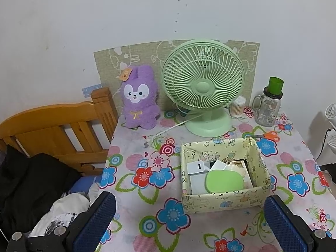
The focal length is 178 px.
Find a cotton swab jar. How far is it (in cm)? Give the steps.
Position in the image: (238, 107)
Endpoints: (233, 117), (241, 96)
Span in the image = √((241 − 233)² + (117 − 96)²) = 22 px
Actual span ≈ 8.8 cm
Distance = focal length × actual span / span in the image = 178 × 8.8 / 22 = 71.2 cm
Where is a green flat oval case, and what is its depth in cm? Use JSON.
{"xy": [224, 182], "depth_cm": 41.1}
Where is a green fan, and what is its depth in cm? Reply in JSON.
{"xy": [204, 84], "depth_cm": 41.8}
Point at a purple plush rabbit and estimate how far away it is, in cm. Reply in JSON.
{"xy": [138, 97], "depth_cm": 57.0}
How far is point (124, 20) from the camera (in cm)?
45.0
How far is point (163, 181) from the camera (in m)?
0.49
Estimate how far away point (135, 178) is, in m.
0.49
